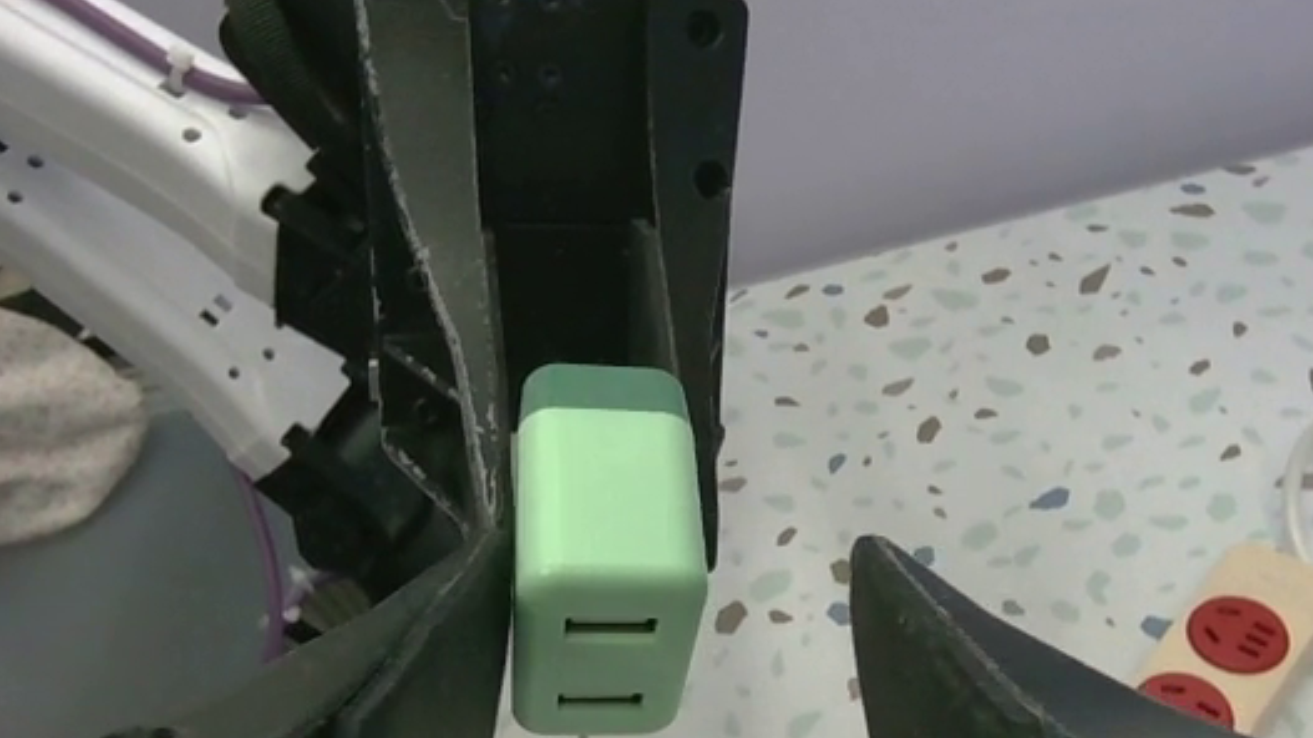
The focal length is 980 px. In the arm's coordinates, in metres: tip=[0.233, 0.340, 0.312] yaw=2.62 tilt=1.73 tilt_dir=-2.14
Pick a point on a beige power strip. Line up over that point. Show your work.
Beige power strip: pixel (1256, 619)
Where the gripper would land: (678, 559)
Error right in the picture ≈ 0.168 m
Error up in the picture ≈ 0.150 m, after correcting for the viewing angle (in raw pixels, the point is below the landing spot)
Picture right, in the arm's axes = (cos(yaw), sin(yaw)) = (cos(2.62), sin(2.62)) = (-0.867, 0.498)
Picture up, in the arm's axes = (-sin(yaw), cos(yaw)) = (-0.498, -0.867)
Move = error right * picture right + error up * picture up = 0.168 * (-0.867, 0.498) + 0.150 * (-0.498, -0.867) = (-0.220, -0.046) m
Target = tip + move = (0.233, 0.340) + (-0.220, -0.046) = (0.013, 0.294) m
Length of the move = sqrt((-0.220)^2 + (-0.046)^2) = 0.225 m
Lined up before moving (within 0.02 m)? 0.225 >= 0.02, so no
